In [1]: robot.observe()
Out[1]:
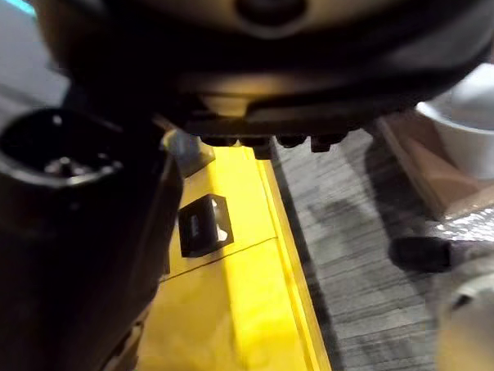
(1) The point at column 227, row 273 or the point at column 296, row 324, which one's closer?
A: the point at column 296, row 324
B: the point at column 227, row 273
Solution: A: the point at column 296, row 324
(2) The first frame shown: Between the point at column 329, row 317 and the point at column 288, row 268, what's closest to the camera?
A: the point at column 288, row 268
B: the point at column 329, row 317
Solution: A: the point at column 288, row 268
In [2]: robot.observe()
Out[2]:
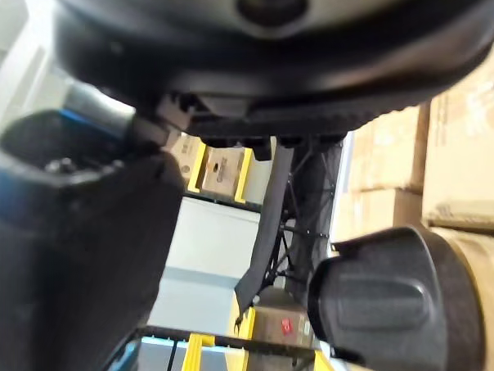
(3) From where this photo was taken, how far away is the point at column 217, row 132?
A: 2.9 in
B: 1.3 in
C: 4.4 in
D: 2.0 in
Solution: A: 2.9 in
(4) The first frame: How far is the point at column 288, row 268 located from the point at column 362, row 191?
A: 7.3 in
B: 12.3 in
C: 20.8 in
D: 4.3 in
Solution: B: 12.3 in
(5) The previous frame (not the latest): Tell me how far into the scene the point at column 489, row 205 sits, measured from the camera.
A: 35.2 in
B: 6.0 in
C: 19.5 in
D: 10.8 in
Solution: C: 19.5 in
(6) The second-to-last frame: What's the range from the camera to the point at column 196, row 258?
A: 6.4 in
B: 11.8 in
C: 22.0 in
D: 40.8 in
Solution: C: 22.0 in
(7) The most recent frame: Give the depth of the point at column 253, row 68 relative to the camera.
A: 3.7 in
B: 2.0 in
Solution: B: 2.0 in
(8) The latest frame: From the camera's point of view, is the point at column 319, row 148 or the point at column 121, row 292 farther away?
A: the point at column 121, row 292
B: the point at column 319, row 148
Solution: B: the point at column 319, row 148
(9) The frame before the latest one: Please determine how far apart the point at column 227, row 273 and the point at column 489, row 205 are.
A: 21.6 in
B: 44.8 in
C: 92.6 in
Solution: A: 21.6 in
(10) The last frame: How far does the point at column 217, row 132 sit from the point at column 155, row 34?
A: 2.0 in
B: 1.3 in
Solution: B: 1.3 in
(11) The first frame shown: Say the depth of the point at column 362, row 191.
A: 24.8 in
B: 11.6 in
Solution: A: 24.8 in
